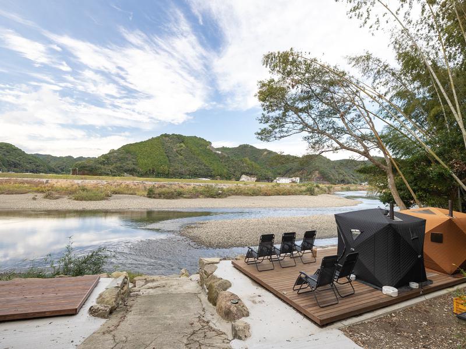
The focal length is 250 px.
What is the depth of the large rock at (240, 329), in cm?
352.1
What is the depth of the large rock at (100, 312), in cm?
407.4
